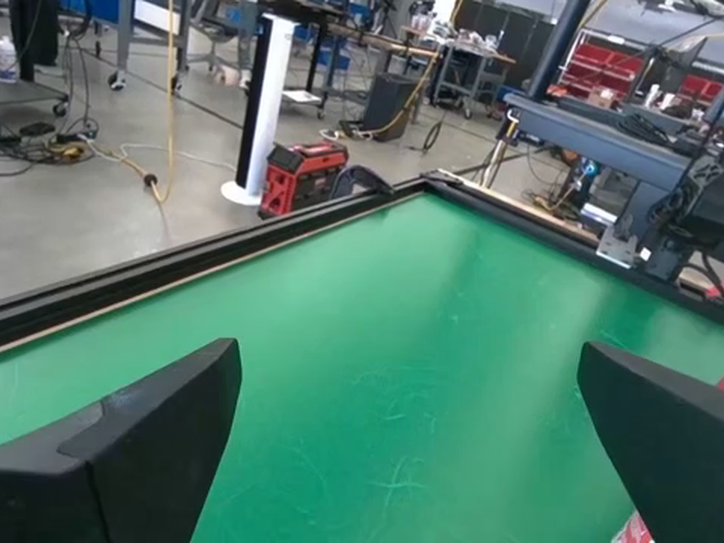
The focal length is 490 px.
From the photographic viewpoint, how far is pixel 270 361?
13.78 inches

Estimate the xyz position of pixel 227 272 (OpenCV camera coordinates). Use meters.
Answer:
(-0.120, 0.001, 0.436)

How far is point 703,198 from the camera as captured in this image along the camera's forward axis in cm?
59.7

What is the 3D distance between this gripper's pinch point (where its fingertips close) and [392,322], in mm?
330

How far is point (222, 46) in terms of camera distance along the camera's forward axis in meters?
4.949

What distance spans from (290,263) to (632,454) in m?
0.409

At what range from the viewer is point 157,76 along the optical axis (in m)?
4.176

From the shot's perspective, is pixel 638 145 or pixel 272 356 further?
pixel 638 145

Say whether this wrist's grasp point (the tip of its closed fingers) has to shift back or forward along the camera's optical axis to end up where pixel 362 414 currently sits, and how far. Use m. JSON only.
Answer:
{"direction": "forward", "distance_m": 0.220}

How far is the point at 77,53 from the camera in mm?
3688

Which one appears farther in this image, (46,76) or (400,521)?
(46,76)

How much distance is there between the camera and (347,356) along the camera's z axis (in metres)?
0.378

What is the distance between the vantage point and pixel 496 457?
0.325 metres

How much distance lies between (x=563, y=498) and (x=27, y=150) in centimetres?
282.3

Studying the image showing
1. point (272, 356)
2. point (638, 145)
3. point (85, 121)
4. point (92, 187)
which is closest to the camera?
point (272, 356)

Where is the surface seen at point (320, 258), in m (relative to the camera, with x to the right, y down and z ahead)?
(-0.043, -0.013, 0.504)

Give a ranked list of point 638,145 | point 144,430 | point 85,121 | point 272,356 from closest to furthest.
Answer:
1. point 144,430
2. point 272,356
3. point 638,145
4. point 85,121

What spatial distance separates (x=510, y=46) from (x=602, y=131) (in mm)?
4320

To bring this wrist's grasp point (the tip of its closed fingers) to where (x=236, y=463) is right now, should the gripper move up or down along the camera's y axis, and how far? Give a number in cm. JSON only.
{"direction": "down", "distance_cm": 8.7}

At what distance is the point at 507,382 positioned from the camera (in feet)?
1.318

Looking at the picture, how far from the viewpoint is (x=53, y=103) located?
9.703ft

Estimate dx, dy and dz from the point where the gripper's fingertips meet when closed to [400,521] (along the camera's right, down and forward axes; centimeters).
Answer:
(1.0, 11.7, 15.6)

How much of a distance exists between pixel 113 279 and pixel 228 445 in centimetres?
16.4

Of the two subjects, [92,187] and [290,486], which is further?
[92,187]

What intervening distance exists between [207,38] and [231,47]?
24.0cm

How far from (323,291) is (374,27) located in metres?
4.681

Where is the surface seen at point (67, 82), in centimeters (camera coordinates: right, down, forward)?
(-191.2, -122.8, 317.0)
